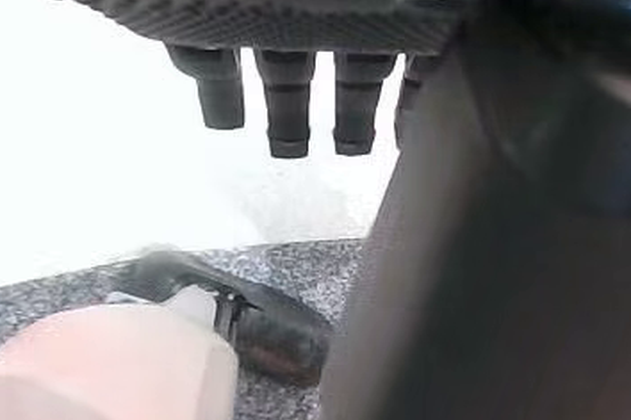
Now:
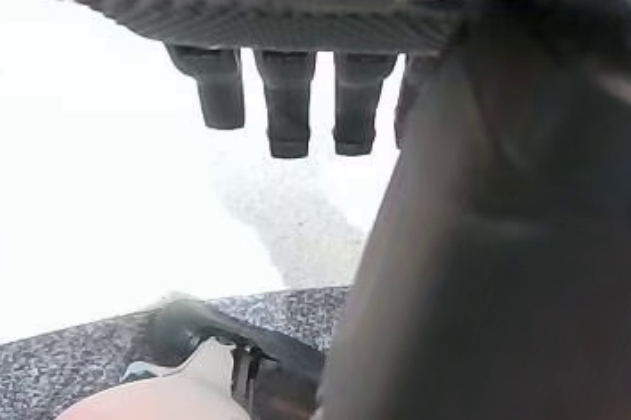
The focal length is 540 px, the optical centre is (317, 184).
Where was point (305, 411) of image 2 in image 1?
[288, 363]
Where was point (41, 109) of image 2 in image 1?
[19, 53]
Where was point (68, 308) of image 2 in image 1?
[47, 257]
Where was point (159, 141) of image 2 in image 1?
[141, 88]
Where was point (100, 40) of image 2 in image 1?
out of view
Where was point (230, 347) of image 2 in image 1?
[213, 294]
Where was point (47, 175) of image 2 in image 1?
[25, 121]
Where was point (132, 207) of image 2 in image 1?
[114, 155]
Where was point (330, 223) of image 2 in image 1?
[316, 176]
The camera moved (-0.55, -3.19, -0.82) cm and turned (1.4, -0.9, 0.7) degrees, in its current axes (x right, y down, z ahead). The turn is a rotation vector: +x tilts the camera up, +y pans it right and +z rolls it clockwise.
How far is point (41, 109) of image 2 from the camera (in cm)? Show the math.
In image 1: (19, 53)
Lens distortion: small
With the camera's turn undone = (19, 53) rotated by (-1.4, 0.9, -0.7) degrees = (30, 71)
Disparity in y = 71 − 109 = -38 px
Pixels from centre = 71 − 184 = -113 px
Depth = (focal length × move down − pixels from centre × move ahead) / disparity = (540 × (-3.19) − (-113) × (-0.82)) / (-38) = (-1722.6 − 92.66) / (-38) = -1815.26 / (-38) = 47.8 cm
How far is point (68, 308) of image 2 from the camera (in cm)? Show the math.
In image 1: (47, 257)
Lens distortion: small
With the camera's turn undone = (47, 257) rotated by (-1.4, 0.9, -0.7) degrees = (58, 273)
Disparity in y = 273 − 308 = -35 px
Pixels from centre = 273 − 184 = 89 px
Depth = (focal length × move down − pixels from centre × move ahead) / disparity = (540 × (-3.19) − 89 × (-0.82)) / (-35) = (-1722.6 − (-72.98)) / (-35) = -1649.62 / (-35) = 47.1 cm
